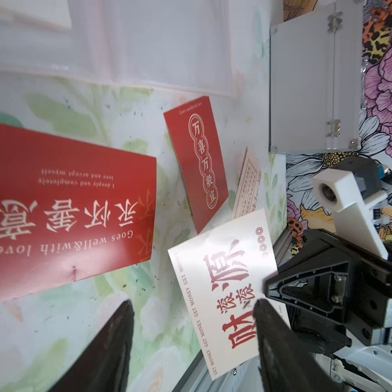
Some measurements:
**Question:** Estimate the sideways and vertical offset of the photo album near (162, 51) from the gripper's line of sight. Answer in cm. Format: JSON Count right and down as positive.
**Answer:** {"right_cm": -3.4, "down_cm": -10.4}

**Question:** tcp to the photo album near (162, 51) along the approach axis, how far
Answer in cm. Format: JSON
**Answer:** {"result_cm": 18.5}

